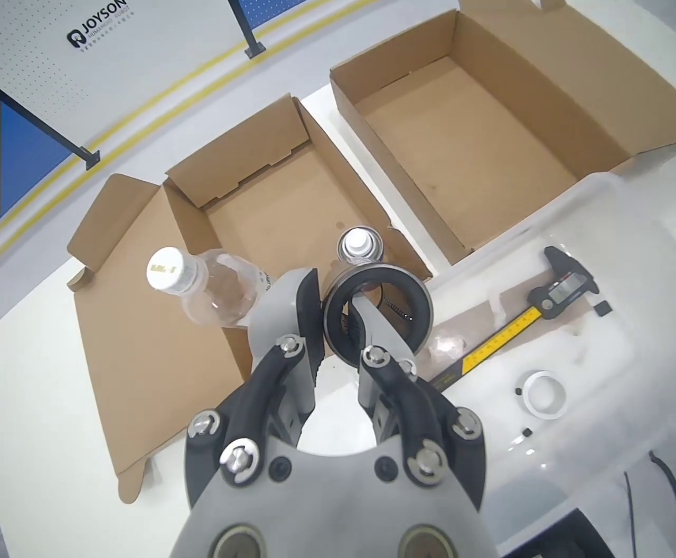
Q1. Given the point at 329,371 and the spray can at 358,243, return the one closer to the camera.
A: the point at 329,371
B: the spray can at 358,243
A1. B

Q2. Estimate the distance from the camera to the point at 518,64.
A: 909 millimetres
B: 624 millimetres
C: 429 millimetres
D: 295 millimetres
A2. D

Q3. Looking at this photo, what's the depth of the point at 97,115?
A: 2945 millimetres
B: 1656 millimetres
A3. B

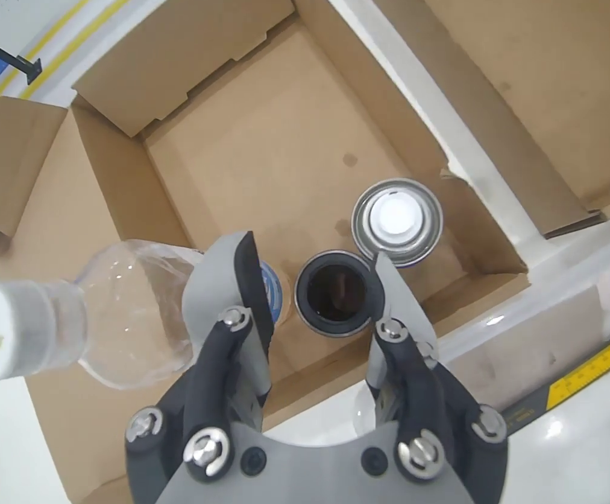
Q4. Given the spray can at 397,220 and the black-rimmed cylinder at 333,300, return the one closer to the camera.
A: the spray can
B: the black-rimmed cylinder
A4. A

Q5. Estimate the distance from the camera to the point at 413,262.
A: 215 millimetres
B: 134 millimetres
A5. B

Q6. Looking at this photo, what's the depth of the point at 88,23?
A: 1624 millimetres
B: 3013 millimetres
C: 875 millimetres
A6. A

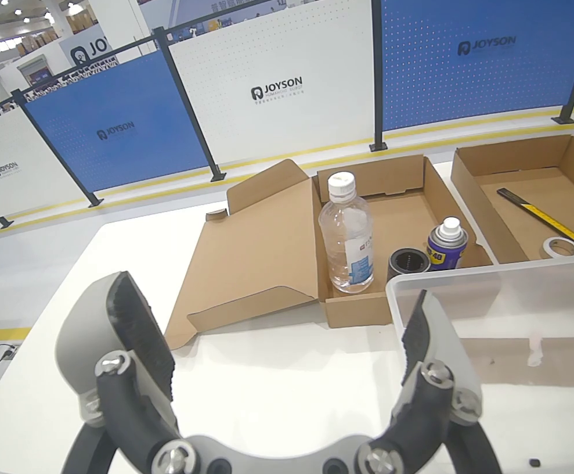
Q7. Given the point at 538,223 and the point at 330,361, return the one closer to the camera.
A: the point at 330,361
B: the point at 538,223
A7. A

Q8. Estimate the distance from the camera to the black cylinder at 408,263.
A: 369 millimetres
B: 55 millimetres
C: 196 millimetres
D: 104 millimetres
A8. A

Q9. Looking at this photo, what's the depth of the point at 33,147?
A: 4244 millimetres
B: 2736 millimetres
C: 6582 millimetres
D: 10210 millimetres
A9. B

